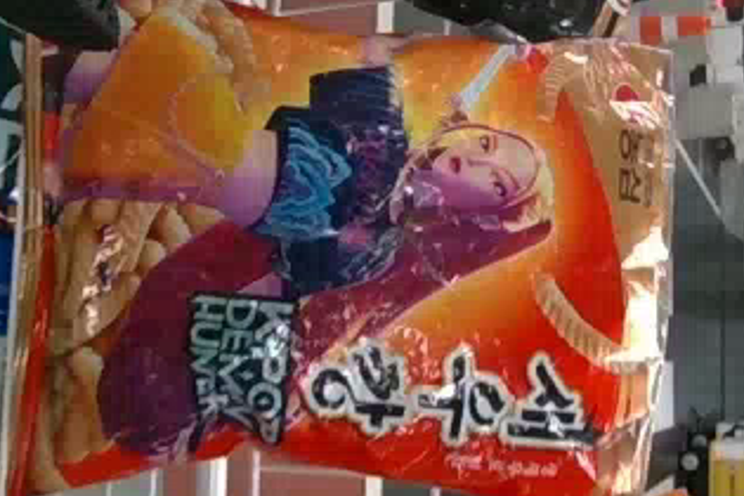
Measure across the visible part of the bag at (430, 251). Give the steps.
Real span ≈ 20.7 cm
Opposite edges: (28, 233), (668, 262)
Apparent span = √((668 - 28)² + (262 - 233)²) = 641 px
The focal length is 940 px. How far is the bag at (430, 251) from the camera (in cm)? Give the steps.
Distance = focal length × real span / apparent span = 940 × 20.7 / 641 = 30.4 cm
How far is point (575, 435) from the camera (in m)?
0.304
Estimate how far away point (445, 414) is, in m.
0.295
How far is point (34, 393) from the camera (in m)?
0.289
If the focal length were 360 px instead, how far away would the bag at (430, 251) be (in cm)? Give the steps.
Distance = focal length × real span / apparent span = 360 × 20.7 / 641 = 11.6 cm
